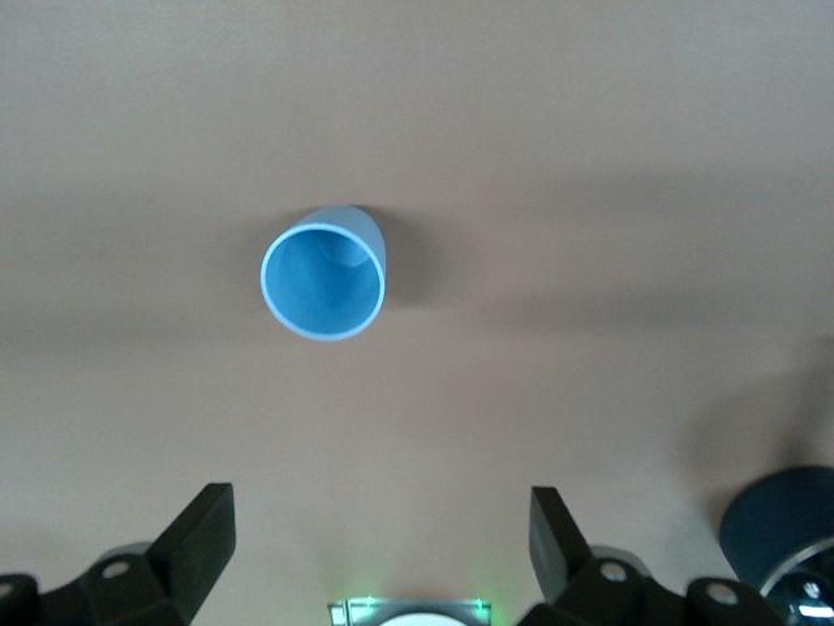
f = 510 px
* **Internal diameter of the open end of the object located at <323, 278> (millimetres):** 74mm
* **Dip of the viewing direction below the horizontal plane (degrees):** 65°
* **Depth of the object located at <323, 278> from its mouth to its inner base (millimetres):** 100mm
